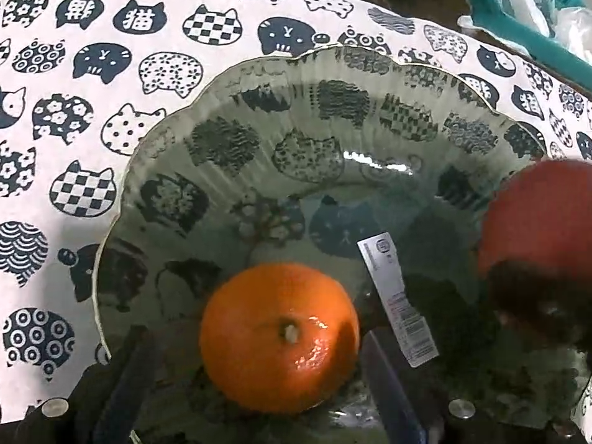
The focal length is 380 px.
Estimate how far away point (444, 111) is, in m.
0.20
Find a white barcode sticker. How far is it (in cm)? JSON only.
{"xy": [396, 305], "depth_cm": 18.9}
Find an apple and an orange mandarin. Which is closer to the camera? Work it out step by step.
Apple: at (564, 218), depth ≈ 9.3 cm
Orange mandarin: at (278, 336), depth ≈ 12.8 cm
Depths: 9.3 < 12.8
Closer to the camera: apple
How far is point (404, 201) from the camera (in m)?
0.21
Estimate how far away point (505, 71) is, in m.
0.25
